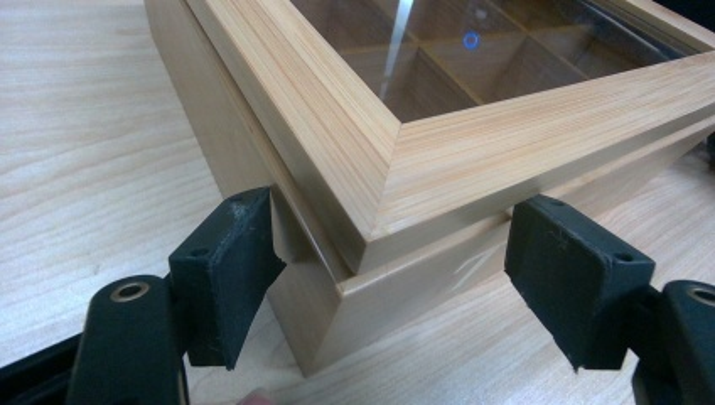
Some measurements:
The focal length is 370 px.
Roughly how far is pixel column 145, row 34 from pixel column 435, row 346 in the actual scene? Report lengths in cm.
About 25.1 cm.
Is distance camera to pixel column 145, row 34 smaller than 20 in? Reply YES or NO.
YES.
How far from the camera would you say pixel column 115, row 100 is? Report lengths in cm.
About 19.4 cm.
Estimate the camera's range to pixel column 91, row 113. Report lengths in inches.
About 7.3 in.
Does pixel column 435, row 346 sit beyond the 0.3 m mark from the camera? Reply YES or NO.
NO.
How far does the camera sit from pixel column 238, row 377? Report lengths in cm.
About 12.8 cm.
